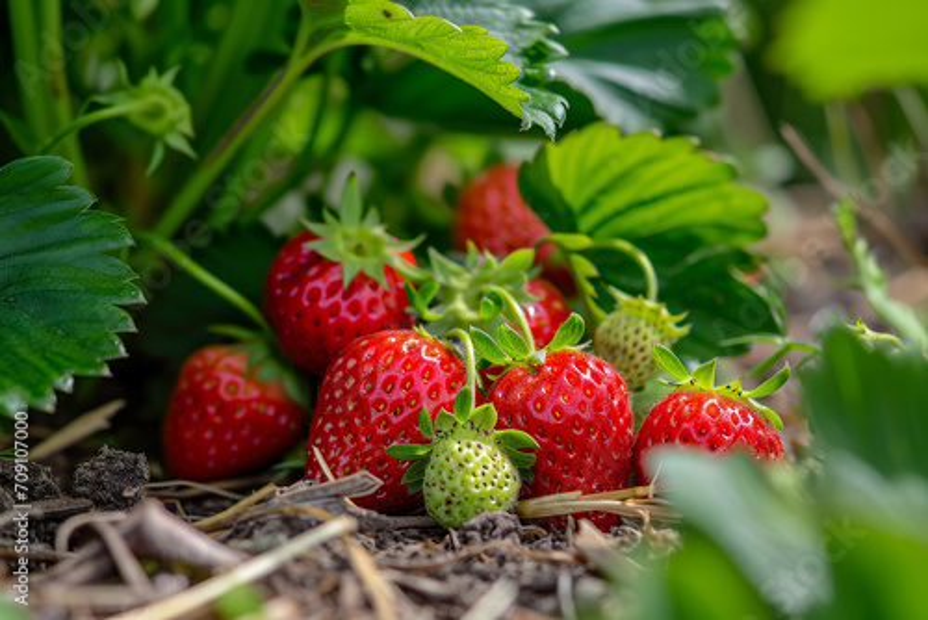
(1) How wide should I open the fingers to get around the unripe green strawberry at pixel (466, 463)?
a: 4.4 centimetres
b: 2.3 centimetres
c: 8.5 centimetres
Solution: b
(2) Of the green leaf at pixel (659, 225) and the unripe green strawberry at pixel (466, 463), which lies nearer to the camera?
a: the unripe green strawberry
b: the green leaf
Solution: a
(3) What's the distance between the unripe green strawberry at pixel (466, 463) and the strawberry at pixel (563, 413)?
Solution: 2.1 centimetres.
